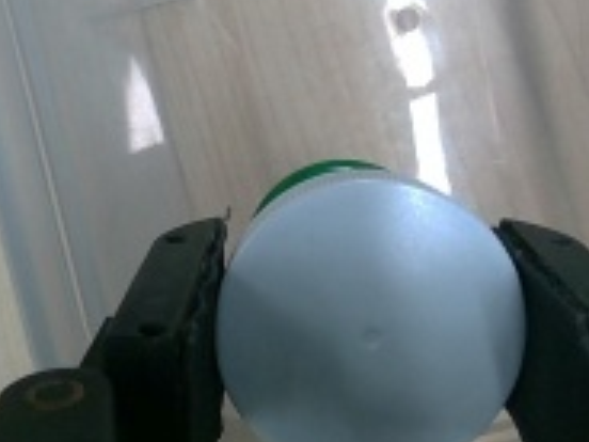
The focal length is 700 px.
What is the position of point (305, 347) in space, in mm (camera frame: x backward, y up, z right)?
(-87, -16, 1)

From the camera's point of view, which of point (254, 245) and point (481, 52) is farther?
point (481, 52)

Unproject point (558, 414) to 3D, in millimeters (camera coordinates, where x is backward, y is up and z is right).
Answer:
(-80, -22, 31)

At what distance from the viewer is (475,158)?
18.7cm

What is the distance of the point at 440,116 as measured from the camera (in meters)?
0.186

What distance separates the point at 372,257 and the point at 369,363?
0.013 meters

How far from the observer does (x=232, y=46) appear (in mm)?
185

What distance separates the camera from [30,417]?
0.065 metres

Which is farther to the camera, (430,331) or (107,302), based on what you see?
(107,302)

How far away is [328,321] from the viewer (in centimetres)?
8.7

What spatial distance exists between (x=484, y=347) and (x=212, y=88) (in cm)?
12.0

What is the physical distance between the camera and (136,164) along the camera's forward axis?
0.616 ft

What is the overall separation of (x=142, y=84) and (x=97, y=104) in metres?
0.013

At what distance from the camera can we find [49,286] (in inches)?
7.51

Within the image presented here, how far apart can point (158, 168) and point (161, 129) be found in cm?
1.0

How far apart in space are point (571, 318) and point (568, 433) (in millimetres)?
13

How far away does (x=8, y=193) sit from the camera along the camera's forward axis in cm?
18.9

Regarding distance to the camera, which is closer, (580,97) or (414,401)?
(414,401)

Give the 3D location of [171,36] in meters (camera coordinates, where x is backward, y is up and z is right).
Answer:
(-0.184, 0.049, -0.032)

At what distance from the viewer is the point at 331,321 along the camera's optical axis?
0.087 meters

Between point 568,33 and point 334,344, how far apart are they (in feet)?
0.444
